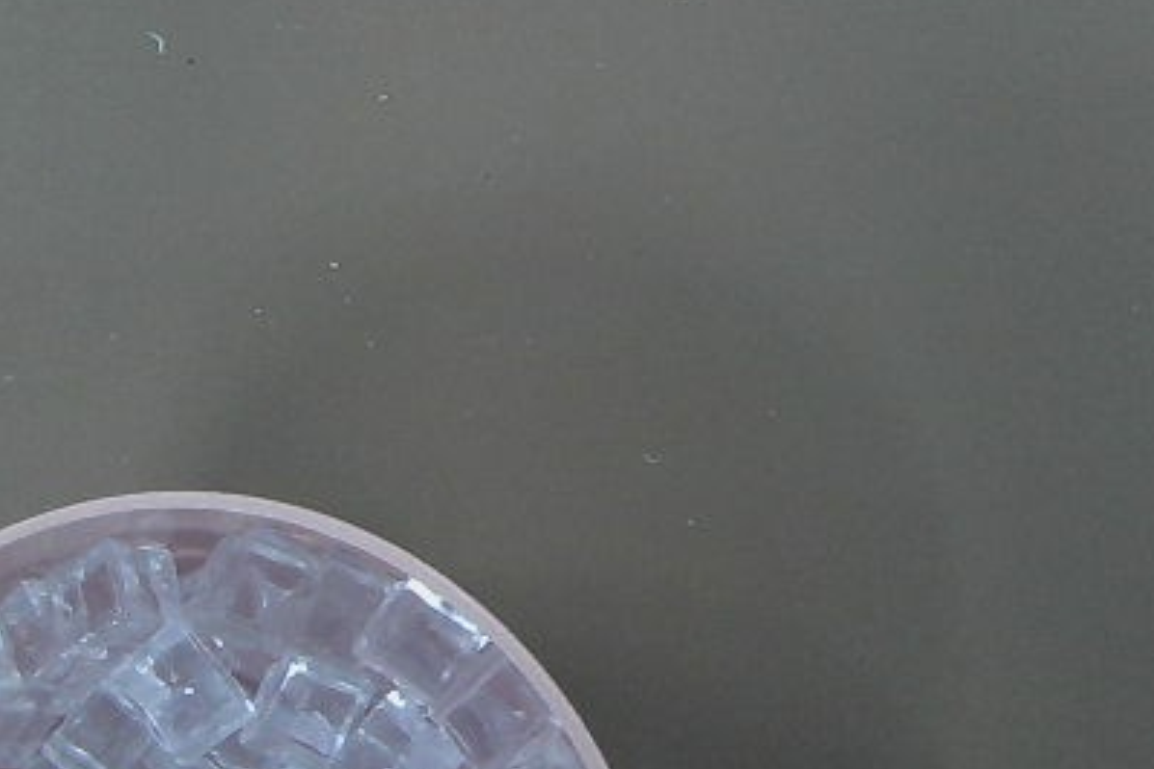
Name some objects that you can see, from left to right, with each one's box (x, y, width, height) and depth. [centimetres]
clear plastic cube: [107, 624, 148, 136], 29.7 cm
clear plastic cube: [185, 526, 136, 116], 29.0 cm
clear plastic cube: [255, 656, 121, 104], 29.8 cm
clear plastic cube: [295, 552, 101, 110], 28.9 cm
clear plastic cube: [356, 578, 133, 125], 28.9 cm

